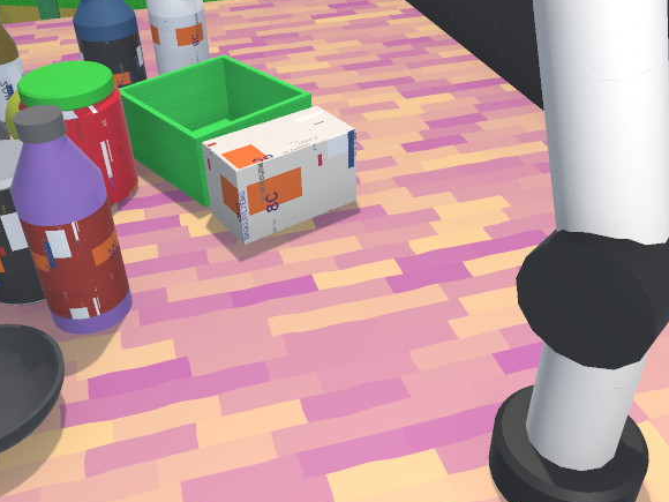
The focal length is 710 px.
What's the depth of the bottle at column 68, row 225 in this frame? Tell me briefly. Close to 46.8 centimetres.
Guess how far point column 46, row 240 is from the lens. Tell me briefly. I'd say 47.3 centimetres.
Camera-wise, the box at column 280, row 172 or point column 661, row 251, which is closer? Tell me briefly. Point column 661, row 251, by the look of it.
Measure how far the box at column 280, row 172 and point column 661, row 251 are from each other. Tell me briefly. 35.2 centimetres
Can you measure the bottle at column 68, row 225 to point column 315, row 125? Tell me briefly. 24.4 centimetres
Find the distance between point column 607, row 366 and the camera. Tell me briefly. The depth is 31.6 centimetres.
